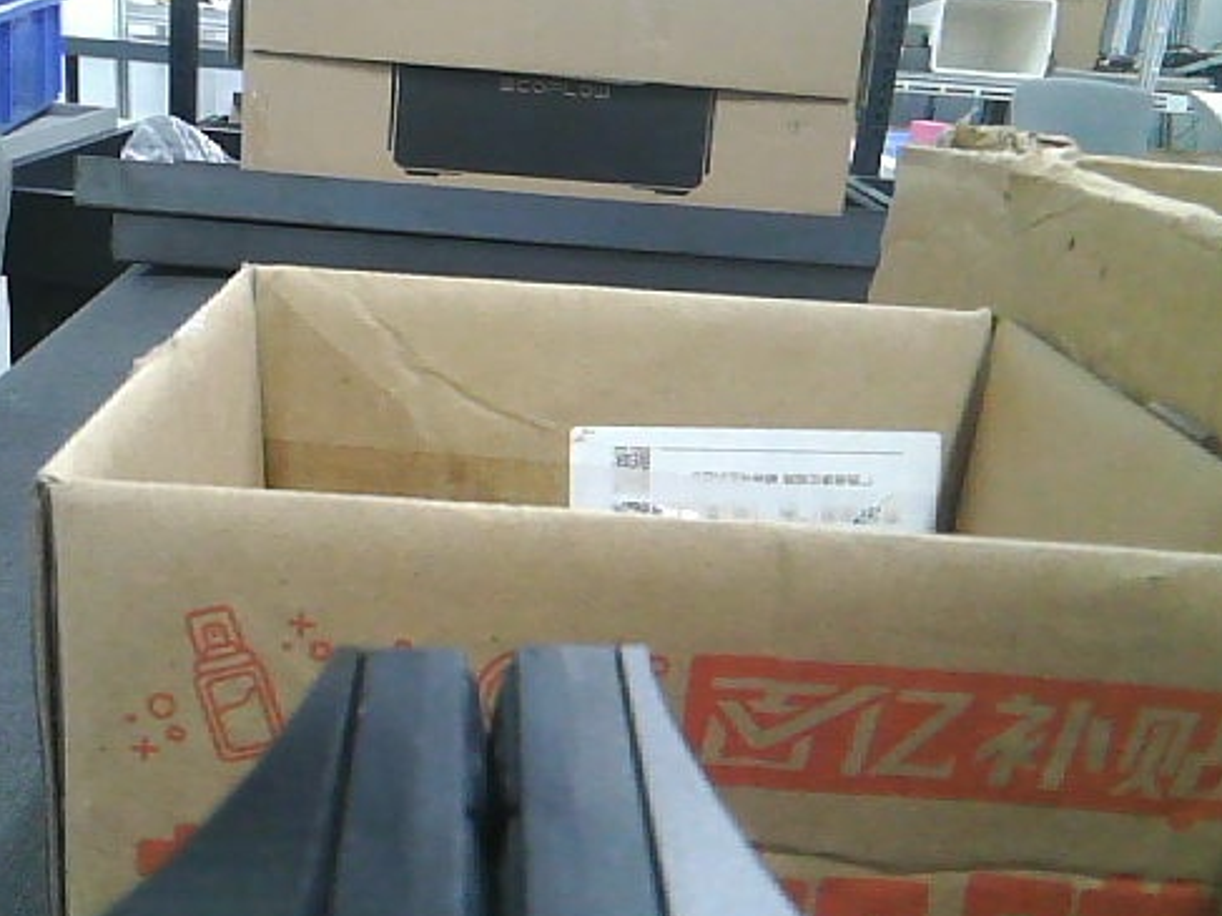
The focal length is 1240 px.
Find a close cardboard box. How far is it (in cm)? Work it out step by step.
Pixel: (447, 31)
Edge pixels: (240, 18), (858, 67)
Apparent span = sqrt((858 - 240)^2 + (67 - 18)^2) = 620 px
Physical span: about 46.7 cm
Depth = focal length * physical span / apparent span = 1240 * 46.7 / 620 = 93.4 cm
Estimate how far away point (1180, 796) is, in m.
0.206
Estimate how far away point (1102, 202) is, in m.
0.306
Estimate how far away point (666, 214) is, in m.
0.957
